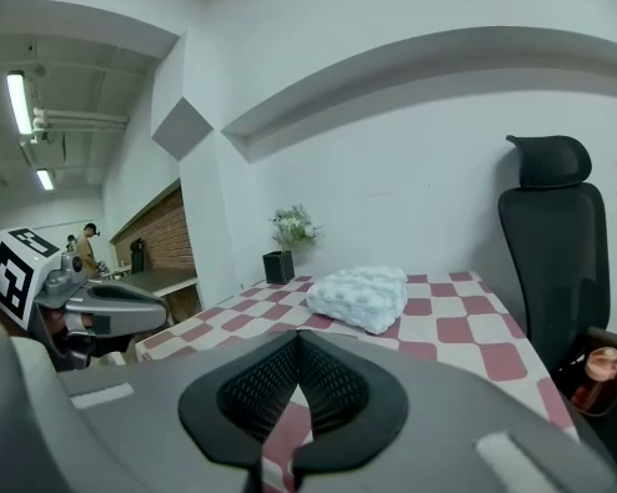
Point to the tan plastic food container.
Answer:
No tan plastic food container in this image
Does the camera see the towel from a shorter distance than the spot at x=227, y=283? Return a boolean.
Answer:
True
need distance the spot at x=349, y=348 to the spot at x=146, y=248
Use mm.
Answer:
Approx. 2981 mm
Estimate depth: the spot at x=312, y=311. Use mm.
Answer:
Approx. 480 mm
